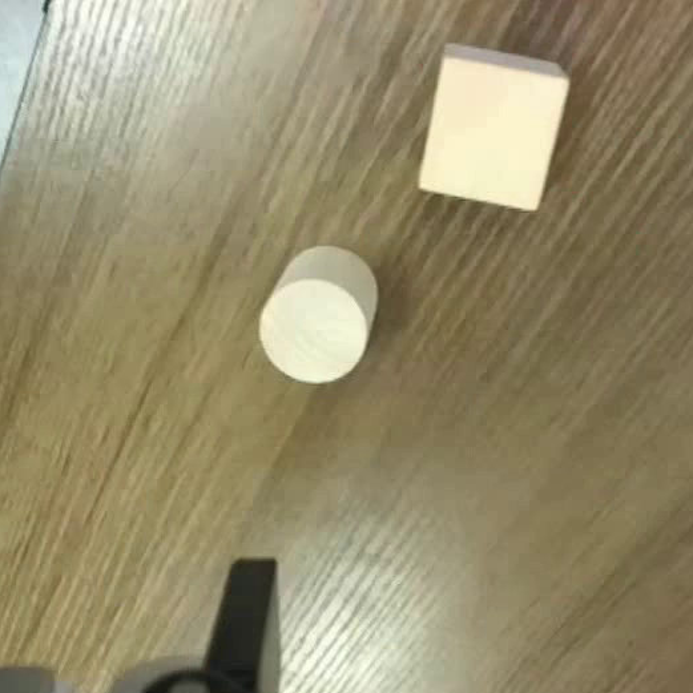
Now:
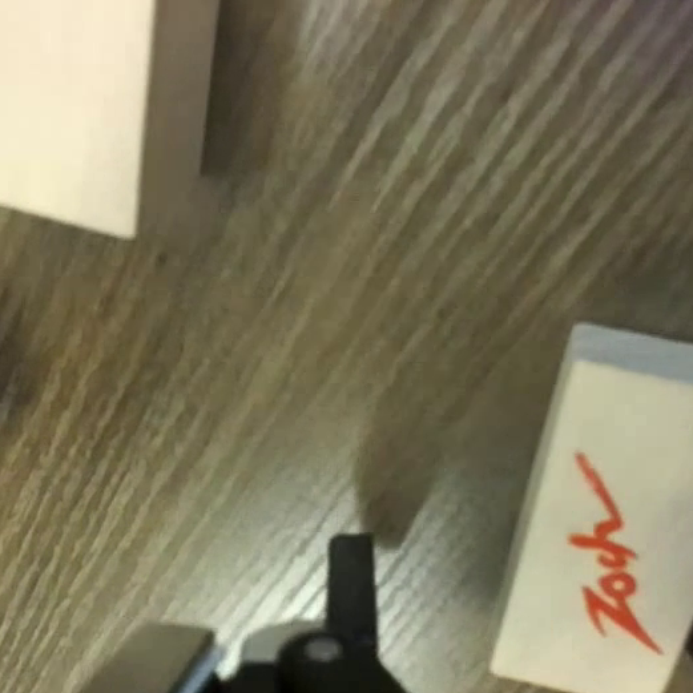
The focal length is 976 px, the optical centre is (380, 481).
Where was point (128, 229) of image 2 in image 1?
[534, 205]
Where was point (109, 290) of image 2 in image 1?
[464, 253]
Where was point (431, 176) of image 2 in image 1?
[665, 172]
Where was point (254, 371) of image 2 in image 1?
[549, 295]
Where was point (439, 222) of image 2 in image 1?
[668, 198]
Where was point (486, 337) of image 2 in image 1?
[691, 262]
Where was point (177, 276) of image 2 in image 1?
[507, 240]
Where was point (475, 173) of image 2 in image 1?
[690, 169]
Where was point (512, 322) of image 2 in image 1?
out of view
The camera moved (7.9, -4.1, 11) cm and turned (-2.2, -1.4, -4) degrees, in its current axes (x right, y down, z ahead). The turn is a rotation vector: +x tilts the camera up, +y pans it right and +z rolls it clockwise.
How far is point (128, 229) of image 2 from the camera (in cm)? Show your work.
Match in image 1: (534, 205)
Lens distortion: small
With the camera's turn undone = (534, 205) rotated by (2.2, 1.4, 4) degrees = (581, 175)
Shift in x = 581 - 128 = 453 px
Pixels from centre = 581 - 380 = 201 px
Depth = (focal length · move right - pixels from centre · move ahead) / shift = (976 · 7.9 - 201 · 11) / 453 = (7710.4 - 2211) / 453 = 5499.4 / 453 = 12.1 cm
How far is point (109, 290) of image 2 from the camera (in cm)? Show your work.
Match in image 1: (464, 253)
Lens distortion: small
With the camera's turn undone = (464, 253) rotated by (2.2, 1.4, 4) degrees = (506, 220)
Shift in x = 506 - 109 = 397 px
Pixels from centre = 506 - 380 = 126 px
Depth = (focal length · move right - pixels from centre · move ahead) / shift = (976 · 7.9 - 126 · 11) / 397 = (7710.4 - 1386) / 397 = 6324.4 / 397 = 15.9 cm
